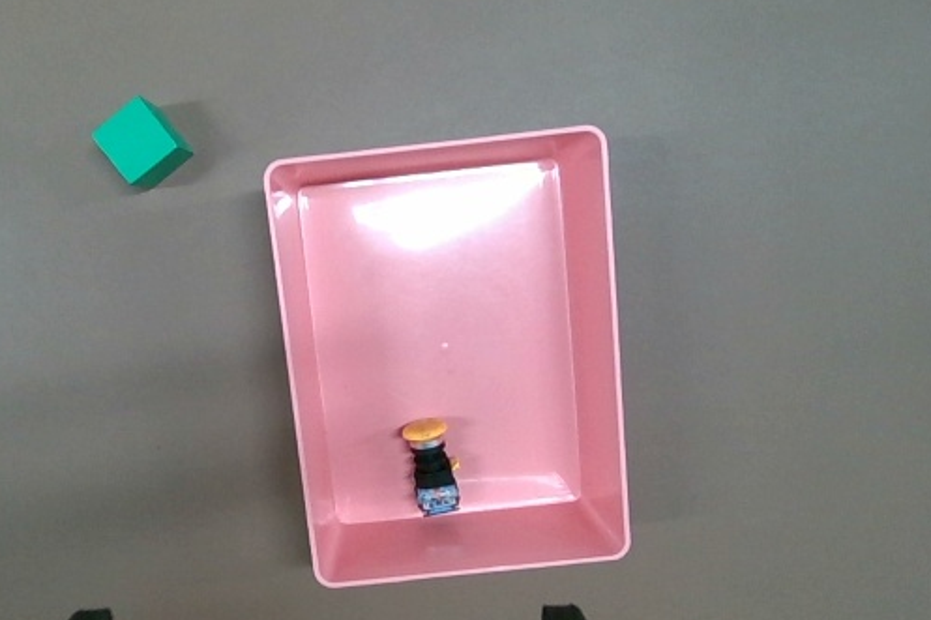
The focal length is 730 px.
Would you mind estimating how wide the green cube is, in centimeters? Tell me briefly.
5.7 cm
What depth does the camera see the green cube at, in centimeters? Tell me briefly.
55.9 cm from the camera.
How far are the tray at column 598, row 334 and the green cube at column 143, row 145 from each other, in centimeters? Answer in a sentence.
I get 38.1 cm.
How far away from the viewer does the tray sit, in centimeters? Tell me briefly.
About 55.9 cm.
